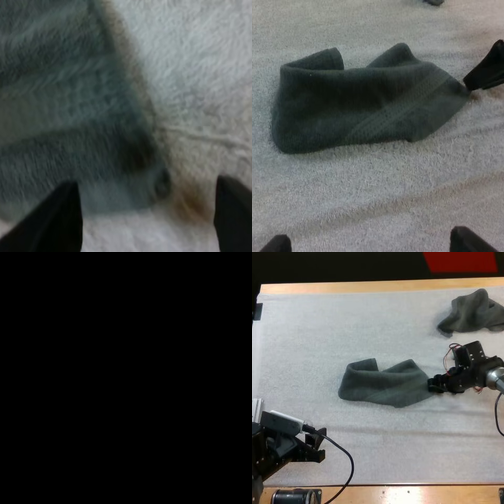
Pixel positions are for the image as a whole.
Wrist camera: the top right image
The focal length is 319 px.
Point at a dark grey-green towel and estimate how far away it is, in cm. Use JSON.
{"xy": [358, 105], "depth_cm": 33.8}
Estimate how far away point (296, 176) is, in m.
0.30
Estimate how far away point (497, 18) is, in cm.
48.2
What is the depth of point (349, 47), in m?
0.39
